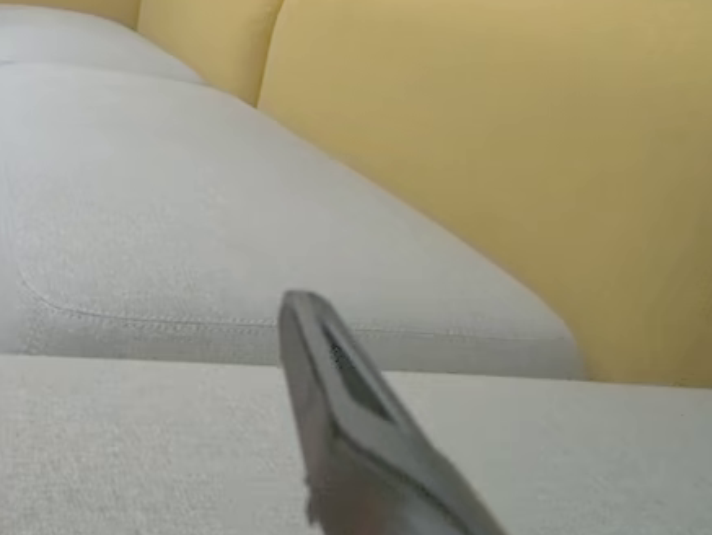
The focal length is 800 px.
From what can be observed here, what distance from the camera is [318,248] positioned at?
77.9 cm

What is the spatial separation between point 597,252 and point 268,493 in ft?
1.993

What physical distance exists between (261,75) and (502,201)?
88.3cm

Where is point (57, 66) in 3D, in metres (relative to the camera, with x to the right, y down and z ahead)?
(-0.570, -0.398, 1.468)

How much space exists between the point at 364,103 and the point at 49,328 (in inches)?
33.36

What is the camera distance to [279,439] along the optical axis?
16.31 inches

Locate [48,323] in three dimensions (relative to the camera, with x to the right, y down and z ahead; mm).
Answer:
(-233, 44, 580)

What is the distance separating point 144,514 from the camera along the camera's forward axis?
0.321 m

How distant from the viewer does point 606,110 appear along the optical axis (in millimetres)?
910

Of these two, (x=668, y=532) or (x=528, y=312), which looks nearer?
(x=668, y=532)

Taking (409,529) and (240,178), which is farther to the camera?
(240,178)

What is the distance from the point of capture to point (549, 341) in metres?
0.815

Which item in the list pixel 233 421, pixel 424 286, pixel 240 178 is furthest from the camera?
pixel 240 178

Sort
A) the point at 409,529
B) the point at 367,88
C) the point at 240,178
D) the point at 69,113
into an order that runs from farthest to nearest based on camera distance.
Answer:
the point at 367,88 → the point at 69,113 → the point at 240,178 → the point at 409,529

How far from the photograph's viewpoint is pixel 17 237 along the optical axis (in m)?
0.673

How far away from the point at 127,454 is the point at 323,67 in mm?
1197

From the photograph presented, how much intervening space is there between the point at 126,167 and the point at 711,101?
0.561 metres

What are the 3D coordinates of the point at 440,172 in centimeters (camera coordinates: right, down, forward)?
(10.5, -12.7, 112.9)

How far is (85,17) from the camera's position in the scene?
245.0 centimetres

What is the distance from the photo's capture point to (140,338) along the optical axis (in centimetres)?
59.8

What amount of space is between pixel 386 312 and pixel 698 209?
0.978 ft

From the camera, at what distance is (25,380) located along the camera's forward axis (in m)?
0.400

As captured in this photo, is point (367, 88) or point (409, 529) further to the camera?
point (367, 88)
